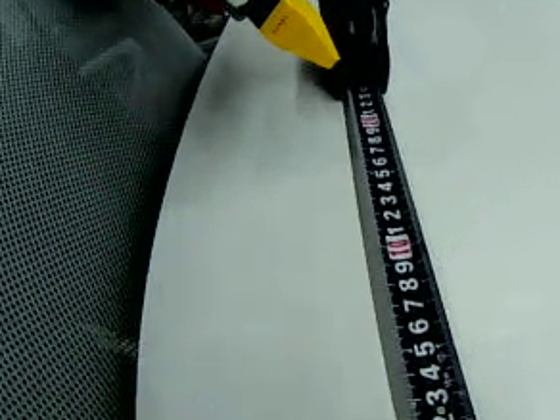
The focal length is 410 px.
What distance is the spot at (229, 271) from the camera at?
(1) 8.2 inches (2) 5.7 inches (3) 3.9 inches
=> (1) 8.2 inches
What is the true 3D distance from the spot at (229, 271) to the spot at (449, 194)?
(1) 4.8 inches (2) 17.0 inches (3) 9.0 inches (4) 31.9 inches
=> (1) 4.8 inches
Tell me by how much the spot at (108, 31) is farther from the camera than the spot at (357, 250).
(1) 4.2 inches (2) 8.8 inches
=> (1) 4.2 inches
